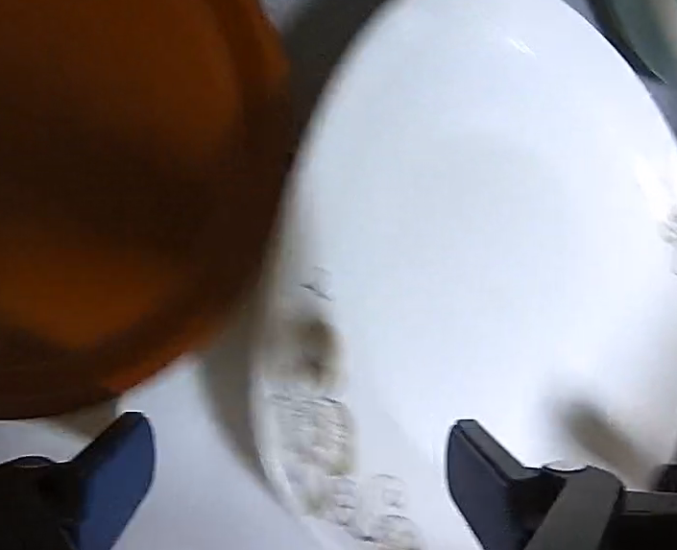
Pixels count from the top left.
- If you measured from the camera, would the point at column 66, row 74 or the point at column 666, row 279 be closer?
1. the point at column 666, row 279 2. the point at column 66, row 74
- 2.
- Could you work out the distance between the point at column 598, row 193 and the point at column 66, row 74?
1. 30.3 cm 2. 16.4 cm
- 2.
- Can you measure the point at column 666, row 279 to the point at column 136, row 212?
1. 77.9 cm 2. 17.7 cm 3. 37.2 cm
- 2.
